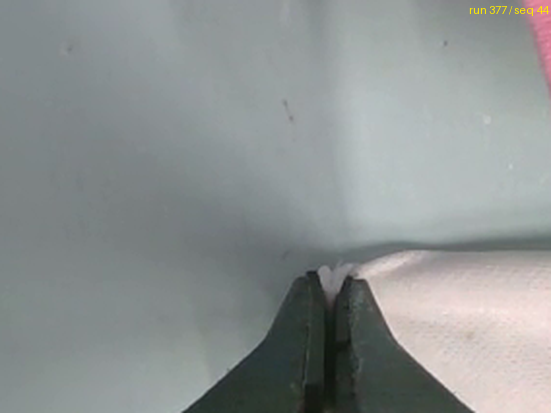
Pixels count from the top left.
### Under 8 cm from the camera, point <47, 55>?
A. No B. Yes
A

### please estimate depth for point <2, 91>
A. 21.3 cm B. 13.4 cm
B

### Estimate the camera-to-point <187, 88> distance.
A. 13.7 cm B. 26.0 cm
A

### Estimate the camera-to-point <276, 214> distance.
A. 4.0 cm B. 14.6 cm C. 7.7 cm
B

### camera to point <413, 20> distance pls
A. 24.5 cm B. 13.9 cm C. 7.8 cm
B

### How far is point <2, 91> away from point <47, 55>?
1.0 cm

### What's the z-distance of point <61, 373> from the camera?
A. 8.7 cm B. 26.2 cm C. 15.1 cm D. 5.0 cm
C

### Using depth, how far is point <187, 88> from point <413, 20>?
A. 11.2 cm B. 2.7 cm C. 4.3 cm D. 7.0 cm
C

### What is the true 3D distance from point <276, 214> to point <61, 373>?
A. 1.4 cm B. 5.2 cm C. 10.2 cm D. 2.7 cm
B

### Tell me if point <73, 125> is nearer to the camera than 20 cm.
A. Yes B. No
A

